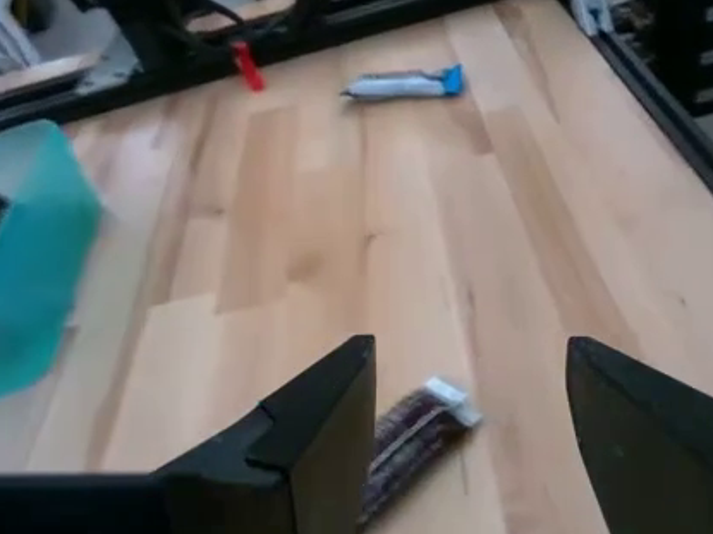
estimated depth of the candy at x=414, y=438 (m): 0.22
estimated depth of pixel x=164, y=59 (m): 0.53
estimated depth of pixel x=177, y=388 (m): 0.29
estimated depth of pixel x=487, y=450 (m): 0.22
estimated depth of pixel x=184, y=62 (m): 0.53
